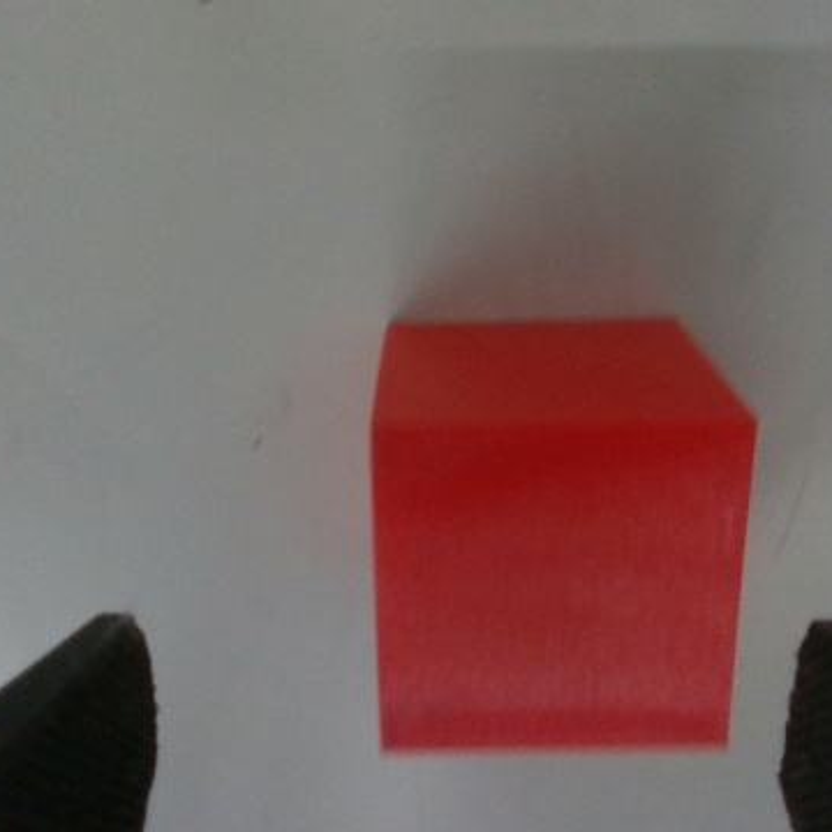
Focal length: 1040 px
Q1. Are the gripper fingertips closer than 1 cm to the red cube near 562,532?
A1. No.

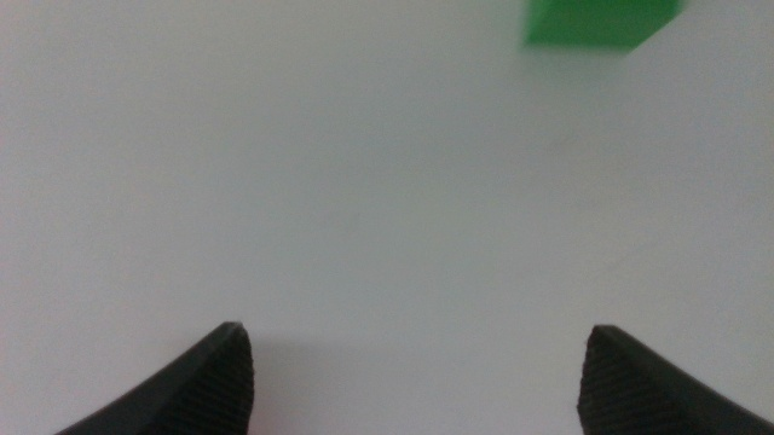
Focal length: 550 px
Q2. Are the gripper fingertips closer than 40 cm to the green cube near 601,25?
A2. Yes.

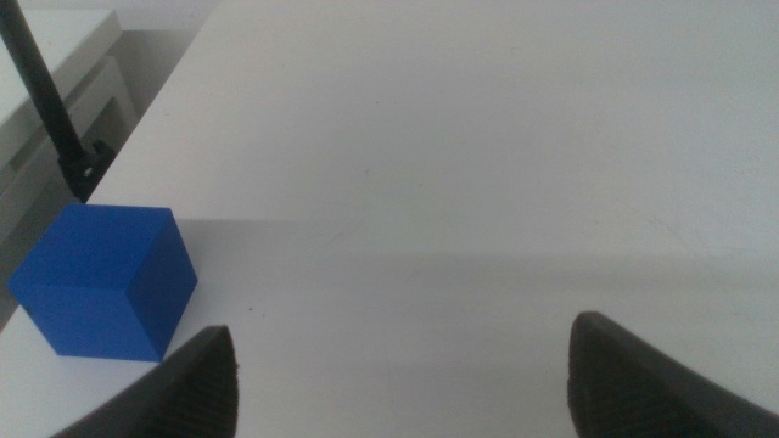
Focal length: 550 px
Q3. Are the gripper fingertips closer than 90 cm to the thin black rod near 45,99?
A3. Yes.

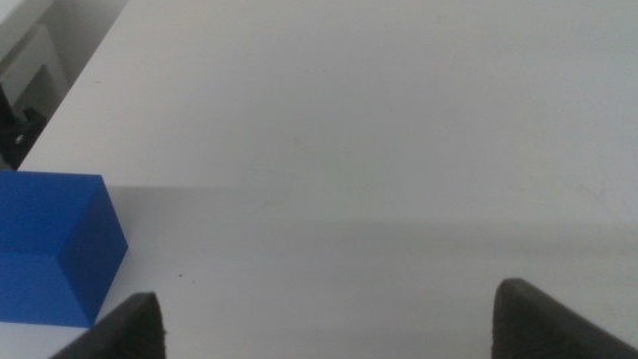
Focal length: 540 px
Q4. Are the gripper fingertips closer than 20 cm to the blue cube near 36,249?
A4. Yes.

